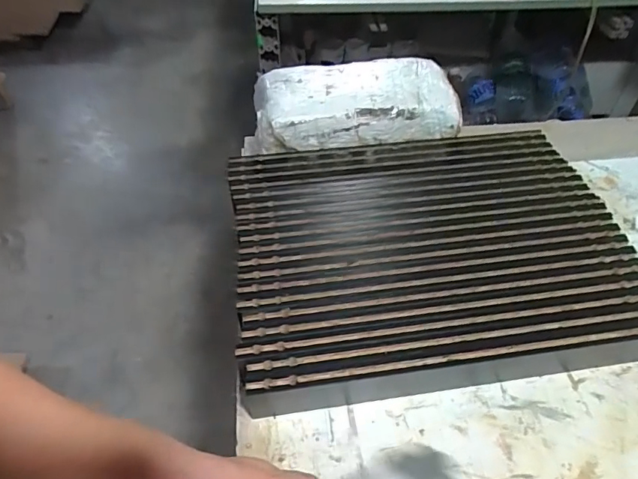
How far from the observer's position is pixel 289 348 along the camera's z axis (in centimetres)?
38.8

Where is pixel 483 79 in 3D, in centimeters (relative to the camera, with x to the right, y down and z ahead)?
(51.4, -49.8, 144.6)

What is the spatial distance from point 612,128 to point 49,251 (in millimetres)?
1920

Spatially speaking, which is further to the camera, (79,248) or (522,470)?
(79,248)

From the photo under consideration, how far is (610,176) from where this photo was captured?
618 mm

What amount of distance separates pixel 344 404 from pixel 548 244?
259mm

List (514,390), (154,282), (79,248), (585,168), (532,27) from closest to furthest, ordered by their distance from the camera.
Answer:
(514,390) → (585,168) → (532,27) → (154,282) → (79,248)

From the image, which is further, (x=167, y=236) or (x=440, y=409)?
(x=167, y=236)

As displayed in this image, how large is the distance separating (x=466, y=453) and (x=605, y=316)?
175 millimetres

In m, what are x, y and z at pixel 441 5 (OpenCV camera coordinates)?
(0.278, -0.530, 1.049)

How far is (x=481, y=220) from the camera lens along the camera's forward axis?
0.490 metres

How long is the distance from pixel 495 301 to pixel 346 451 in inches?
7.34

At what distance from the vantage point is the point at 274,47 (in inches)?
45.02

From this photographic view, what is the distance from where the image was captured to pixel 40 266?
5.859 ft

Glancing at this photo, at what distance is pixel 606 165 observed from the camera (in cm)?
63.2

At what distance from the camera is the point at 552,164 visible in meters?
0.549

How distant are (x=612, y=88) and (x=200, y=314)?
5.155 feet

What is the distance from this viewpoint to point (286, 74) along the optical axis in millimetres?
582

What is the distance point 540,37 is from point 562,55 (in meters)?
0.090

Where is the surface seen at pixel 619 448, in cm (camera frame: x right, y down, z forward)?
(25.1, 17.5, 38.7)

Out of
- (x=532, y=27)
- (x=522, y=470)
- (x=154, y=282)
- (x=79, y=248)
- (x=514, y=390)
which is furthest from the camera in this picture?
(x=79, y=248)

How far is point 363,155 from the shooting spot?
556mm

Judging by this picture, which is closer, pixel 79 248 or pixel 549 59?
pixel 549 59
